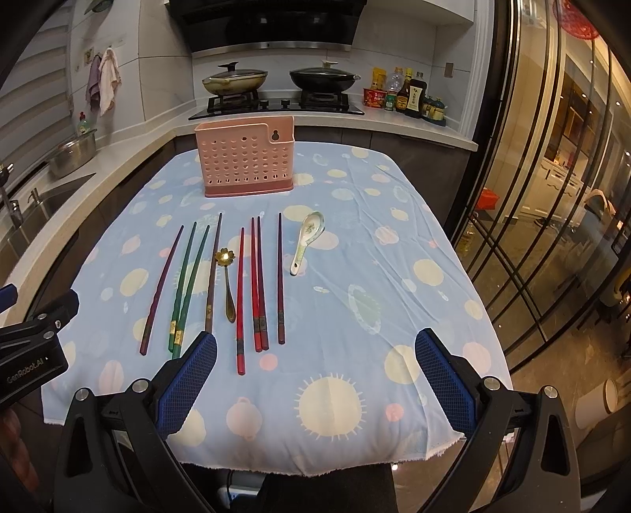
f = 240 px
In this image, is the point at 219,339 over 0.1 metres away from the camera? yes
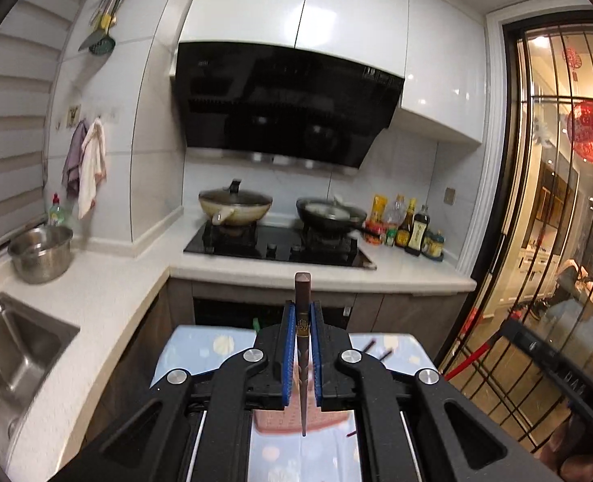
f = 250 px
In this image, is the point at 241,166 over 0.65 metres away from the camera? yes
